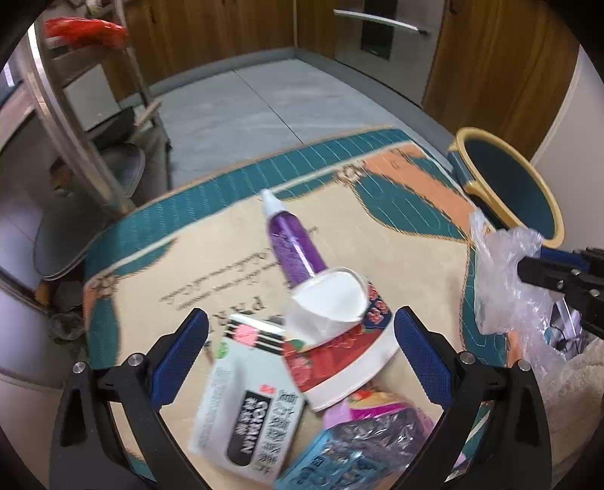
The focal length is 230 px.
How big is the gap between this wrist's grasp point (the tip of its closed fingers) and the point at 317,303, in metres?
0.014

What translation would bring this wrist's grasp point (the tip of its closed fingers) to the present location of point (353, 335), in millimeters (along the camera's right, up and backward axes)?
(36, -24, -14)

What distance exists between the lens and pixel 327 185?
25.5 cm

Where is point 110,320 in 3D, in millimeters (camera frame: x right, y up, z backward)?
(-199, -76, -176)

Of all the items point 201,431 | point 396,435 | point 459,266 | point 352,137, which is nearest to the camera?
point 396,435

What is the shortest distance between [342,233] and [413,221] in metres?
0.084

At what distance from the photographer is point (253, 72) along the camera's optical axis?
3.467 feet

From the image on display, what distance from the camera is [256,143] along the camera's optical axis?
2.189ft

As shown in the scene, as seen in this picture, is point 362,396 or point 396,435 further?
point 362,396

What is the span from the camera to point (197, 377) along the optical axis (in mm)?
158

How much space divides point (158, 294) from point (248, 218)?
0.121 metres

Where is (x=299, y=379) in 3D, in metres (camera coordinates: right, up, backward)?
(0.000, -0.084, -0.130)

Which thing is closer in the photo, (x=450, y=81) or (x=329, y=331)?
(x=329, y=331)

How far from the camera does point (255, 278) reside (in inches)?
8.02

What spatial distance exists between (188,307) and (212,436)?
11.5cm

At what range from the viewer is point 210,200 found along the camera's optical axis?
24.5cm

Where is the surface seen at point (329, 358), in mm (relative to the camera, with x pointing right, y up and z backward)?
(20, -71, -136)

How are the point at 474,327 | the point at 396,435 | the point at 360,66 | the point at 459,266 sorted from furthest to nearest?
the point at 360,66 > the point at 459,266 > the point at 474,327 > the point at 396,435

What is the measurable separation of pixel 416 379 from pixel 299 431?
10.3 cm

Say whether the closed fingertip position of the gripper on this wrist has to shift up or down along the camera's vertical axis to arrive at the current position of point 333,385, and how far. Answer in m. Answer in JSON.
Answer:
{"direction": "down", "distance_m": 0.054}

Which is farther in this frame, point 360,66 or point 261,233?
point 360,66

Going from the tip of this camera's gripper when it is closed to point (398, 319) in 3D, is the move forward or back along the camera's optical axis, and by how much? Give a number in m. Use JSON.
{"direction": "back", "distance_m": 0.025}

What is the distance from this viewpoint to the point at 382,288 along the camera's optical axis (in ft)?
0.646

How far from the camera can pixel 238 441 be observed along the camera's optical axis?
0.117m

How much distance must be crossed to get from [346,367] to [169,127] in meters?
1.043

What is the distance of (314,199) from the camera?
0.806 ft

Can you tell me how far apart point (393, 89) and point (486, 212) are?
74.9 cm
